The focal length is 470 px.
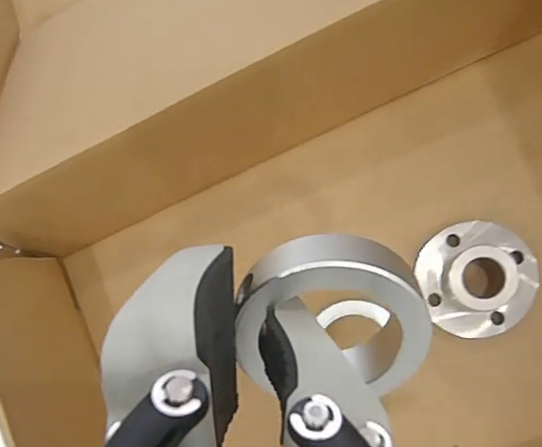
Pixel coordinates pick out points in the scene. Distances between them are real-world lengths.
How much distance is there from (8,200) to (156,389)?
19.1 centimetres

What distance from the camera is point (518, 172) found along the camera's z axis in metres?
0.24

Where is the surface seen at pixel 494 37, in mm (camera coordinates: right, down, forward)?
(105, -87, 236)

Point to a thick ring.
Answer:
[332, 259]

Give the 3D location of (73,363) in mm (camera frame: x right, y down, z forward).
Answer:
(-110, 77, 246)

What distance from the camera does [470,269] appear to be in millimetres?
232

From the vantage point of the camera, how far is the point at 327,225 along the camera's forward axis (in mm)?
252

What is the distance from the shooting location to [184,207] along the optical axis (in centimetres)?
27.0

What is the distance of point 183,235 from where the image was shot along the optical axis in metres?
0.27

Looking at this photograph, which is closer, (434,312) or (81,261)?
(434,312)

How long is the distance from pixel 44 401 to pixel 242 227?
137mm

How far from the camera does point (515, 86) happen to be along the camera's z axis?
0.24 meters

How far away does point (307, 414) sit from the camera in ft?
0.26

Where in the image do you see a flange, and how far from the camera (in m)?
(437, 281), 0.226 m

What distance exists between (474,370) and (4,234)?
25.3 cm

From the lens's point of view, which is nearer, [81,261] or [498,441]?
[498,441]

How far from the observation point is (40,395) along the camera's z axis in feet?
0.72

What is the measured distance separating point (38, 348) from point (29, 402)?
30mm

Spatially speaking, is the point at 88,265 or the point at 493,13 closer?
the point at 493,13
